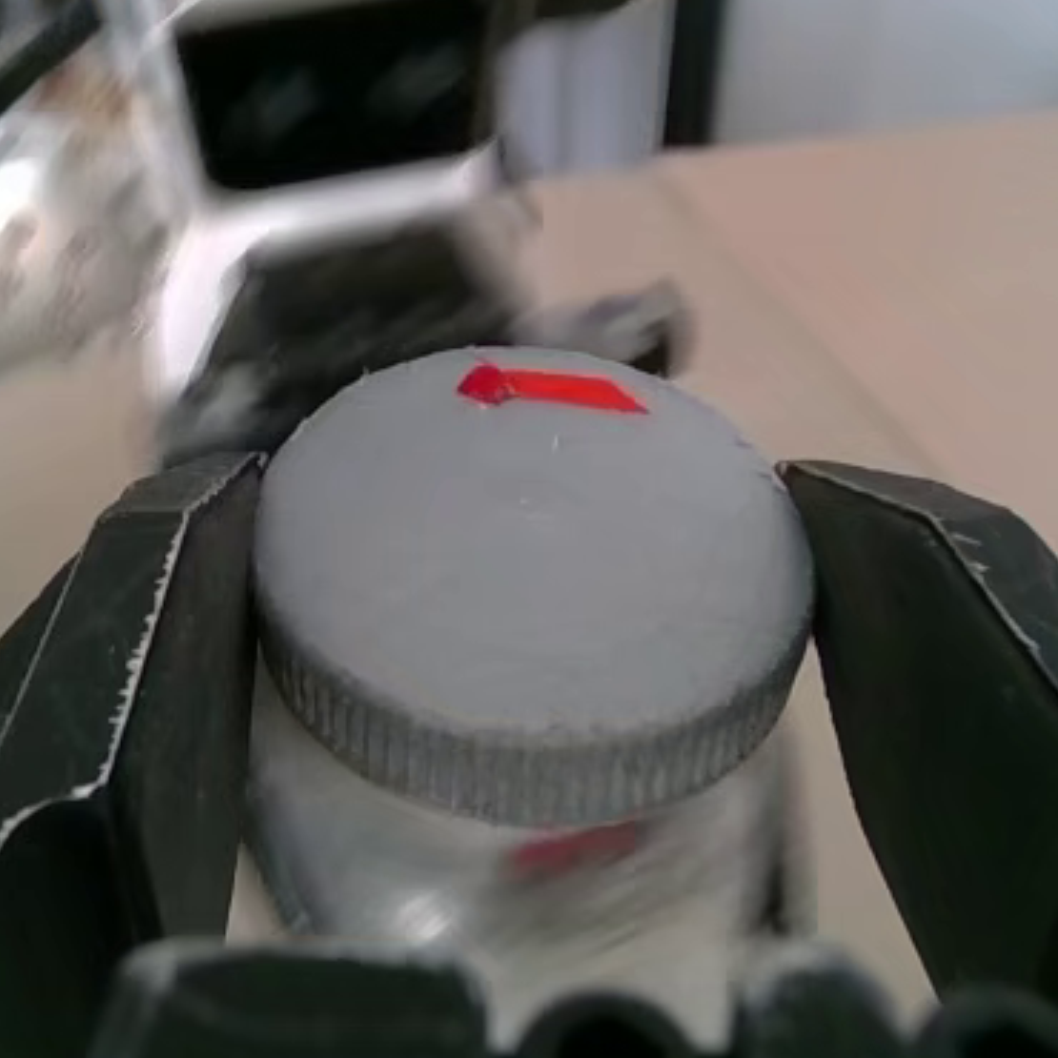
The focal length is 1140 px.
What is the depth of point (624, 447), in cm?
10.0
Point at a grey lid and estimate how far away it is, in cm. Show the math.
Pixel: (539, 607)
Endpoints: (258, 587), (810, 587)
Apparent size = 810 - 258 = 552 px
True size ≈ 4.4 cm
Distance = focal length × true size / apparent size = 1140 × 4.4 / 552 = 9.1 cm
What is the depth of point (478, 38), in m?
0.138
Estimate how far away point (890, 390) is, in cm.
47.8
